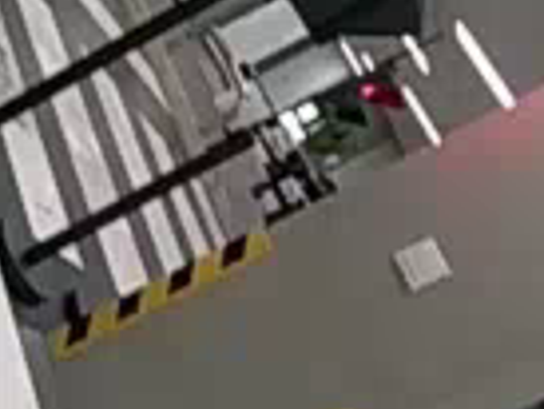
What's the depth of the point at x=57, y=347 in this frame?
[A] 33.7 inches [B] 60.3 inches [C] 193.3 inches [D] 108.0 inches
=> D
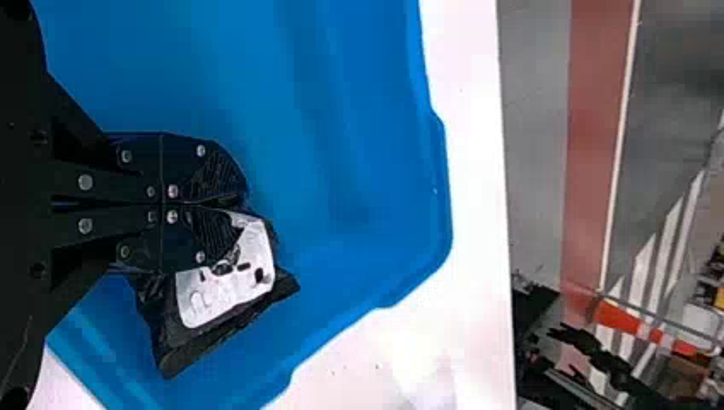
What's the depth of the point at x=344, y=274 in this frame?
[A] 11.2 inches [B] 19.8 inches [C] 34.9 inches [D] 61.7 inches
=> A
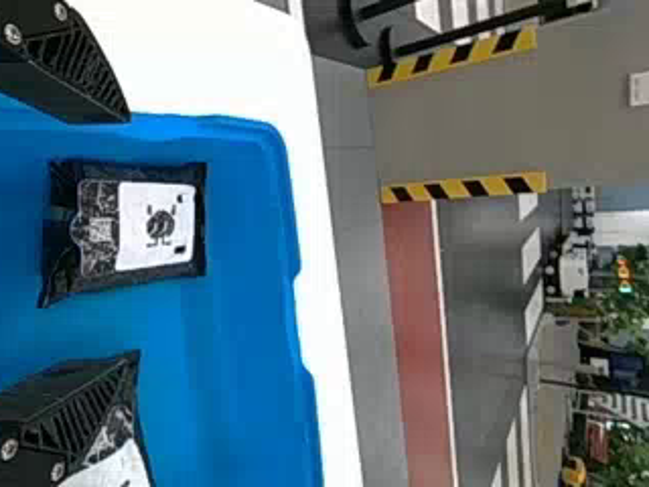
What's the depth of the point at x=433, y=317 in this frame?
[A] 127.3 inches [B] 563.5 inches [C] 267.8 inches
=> A
